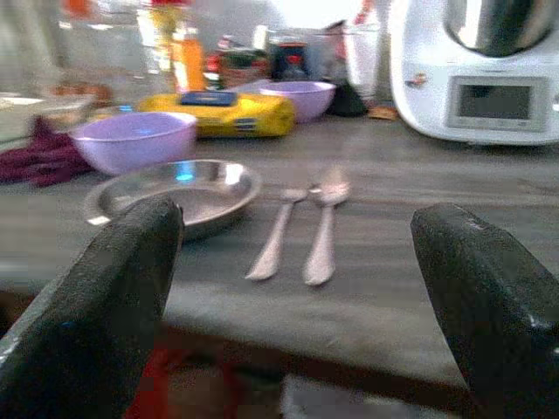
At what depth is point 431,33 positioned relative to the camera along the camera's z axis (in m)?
0.55

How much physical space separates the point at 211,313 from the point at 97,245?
0.17m

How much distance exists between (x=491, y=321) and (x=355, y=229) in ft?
0.78

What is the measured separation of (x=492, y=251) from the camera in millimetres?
69

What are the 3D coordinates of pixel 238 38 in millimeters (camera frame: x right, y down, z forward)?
(-103, -399, 850)

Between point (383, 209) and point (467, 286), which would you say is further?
point (383, 209)

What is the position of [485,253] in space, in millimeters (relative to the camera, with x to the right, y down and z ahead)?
(41, 10, 70)

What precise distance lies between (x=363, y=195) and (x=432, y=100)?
251mm

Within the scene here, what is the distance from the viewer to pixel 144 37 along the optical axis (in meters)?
0.83

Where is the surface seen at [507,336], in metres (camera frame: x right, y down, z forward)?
(0.040, 0.023, 0.061)

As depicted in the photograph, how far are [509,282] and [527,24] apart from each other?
0.58 metres

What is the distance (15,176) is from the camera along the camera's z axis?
43.9cm

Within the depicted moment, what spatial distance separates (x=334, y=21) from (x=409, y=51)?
0.28 m

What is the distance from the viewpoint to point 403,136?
0.55 meters

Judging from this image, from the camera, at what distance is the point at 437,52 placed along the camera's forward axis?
53.3cm

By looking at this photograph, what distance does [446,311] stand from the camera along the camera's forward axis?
8.2 cm

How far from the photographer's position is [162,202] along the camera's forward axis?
90 millimetres

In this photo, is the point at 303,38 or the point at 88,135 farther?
the point at 303,38

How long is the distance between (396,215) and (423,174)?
0.11m

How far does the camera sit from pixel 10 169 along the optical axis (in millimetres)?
439

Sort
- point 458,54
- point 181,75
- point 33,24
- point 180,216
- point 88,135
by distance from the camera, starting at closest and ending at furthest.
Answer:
point 180,216, point 88,135, point 458,54, point 181,75, point 33,24

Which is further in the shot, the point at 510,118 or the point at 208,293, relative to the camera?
the point at 510,118

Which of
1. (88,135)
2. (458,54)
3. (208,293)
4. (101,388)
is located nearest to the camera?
(101,388)
